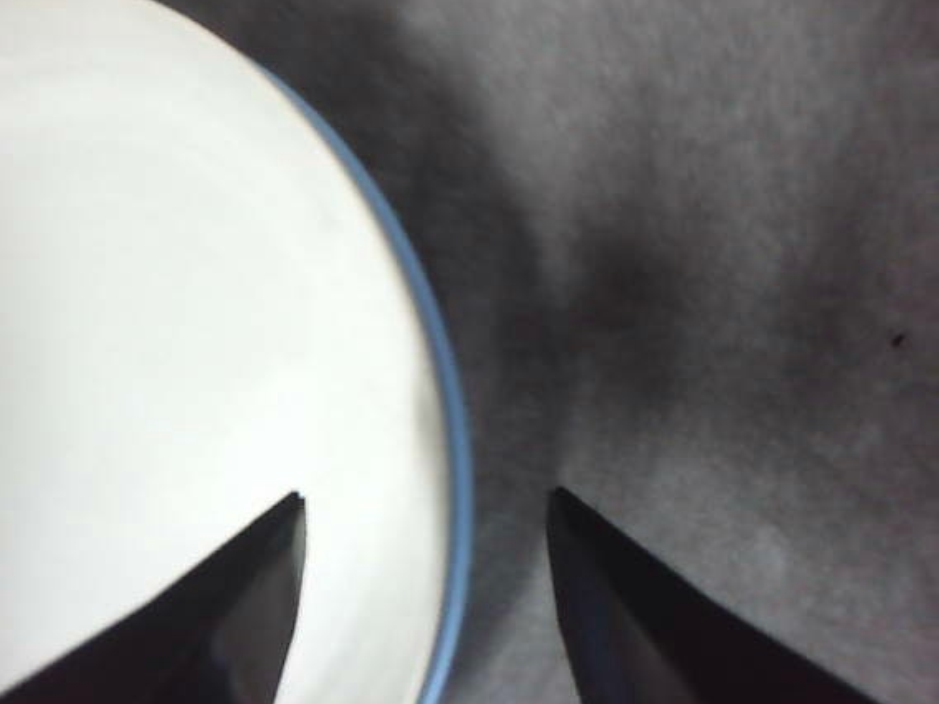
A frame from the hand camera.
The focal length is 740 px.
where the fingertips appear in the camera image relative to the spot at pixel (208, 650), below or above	Above.
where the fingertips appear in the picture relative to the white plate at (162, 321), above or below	Below.
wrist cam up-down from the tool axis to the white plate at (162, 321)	1.1 cm up.
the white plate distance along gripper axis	6.4 cm.
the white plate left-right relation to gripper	Left.
